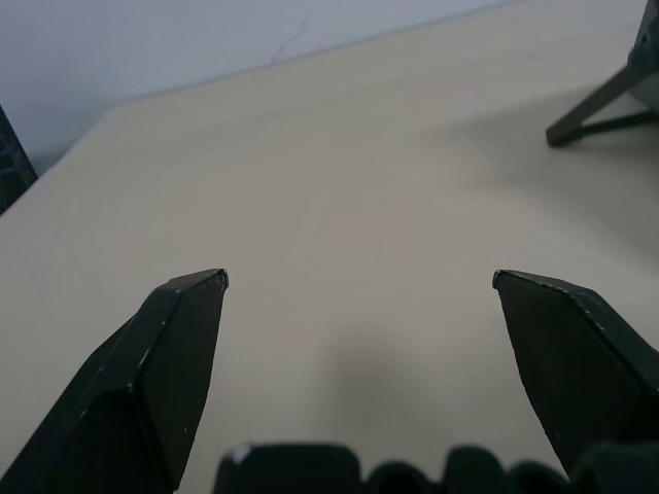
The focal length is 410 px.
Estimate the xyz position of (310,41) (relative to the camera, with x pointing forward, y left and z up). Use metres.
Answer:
(0.543, 0.024, 0.282)

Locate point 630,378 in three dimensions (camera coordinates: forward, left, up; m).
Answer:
(0.060, -0.045, -0.019)

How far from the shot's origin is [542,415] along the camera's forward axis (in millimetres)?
80

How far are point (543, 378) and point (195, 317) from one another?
0.070m

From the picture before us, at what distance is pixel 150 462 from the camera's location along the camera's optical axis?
64mm

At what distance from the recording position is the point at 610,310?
71 millimetres

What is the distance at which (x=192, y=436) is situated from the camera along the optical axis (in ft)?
0.249

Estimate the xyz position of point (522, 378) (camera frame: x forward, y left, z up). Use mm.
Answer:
(89, -43, -29)

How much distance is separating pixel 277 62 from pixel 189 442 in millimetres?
568

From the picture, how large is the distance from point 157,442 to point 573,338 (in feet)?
0.238

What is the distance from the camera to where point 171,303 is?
7.2cm

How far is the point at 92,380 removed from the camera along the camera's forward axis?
59mm

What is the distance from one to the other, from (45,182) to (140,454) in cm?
42.9

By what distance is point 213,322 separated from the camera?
92mm

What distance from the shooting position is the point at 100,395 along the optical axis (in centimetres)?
5.6

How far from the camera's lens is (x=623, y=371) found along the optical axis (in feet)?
0.200
